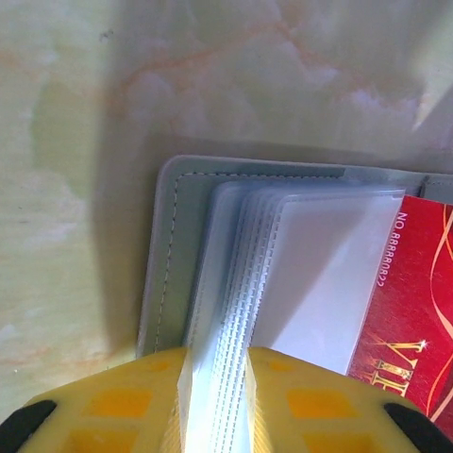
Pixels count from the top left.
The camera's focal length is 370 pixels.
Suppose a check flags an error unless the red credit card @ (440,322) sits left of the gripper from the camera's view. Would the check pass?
No
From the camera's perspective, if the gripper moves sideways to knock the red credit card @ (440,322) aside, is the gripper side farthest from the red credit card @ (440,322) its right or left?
Left
